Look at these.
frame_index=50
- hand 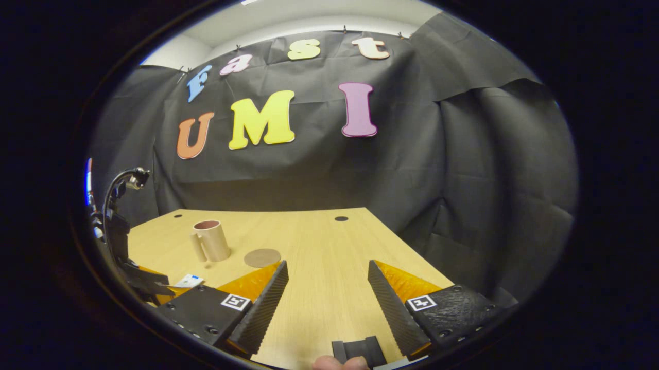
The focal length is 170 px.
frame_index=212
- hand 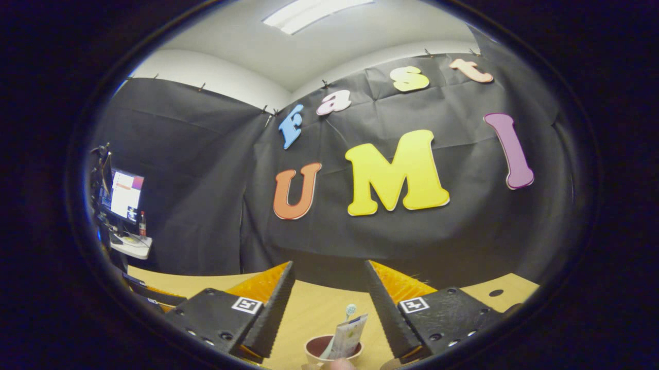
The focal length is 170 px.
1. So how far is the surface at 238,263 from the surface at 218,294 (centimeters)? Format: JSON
{"answer_cm": 109.9}
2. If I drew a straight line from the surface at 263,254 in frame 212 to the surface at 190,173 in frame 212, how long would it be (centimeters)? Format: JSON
{"answer_cm": 75.9}
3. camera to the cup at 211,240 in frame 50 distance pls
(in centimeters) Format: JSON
{"answer_cm": 30.7}
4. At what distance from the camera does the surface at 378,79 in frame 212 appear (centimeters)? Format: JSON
{"answer_cm": 73.9}
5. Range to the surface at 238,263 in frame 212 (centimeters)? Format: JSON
{"answer_cm": 88.0}
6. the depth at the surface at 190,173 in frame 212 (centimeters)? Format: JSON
{"answer_cm": 77.9}
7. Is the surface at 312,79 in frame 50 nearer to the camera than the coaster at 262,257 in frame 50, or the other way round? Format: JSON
{"answer": "coaster at 262,257 in frame 50"}
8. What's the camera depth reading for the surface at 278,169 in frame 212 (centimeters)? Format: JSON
{"answer_cm": 100.9}
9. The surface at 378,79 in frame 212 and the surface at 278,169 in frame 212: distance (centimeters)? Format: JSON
{"answer_cm": 90.9}
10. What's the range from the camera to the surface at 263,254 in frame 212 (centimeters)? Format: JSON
{"answer_cm": 83.2}
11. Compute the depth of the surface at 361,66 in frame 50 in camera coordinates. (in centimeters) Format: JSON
{"answer_cm": 64.0}
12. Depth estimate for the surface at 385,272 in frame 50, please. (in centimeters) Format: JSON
{"answer_cm": 11.7}
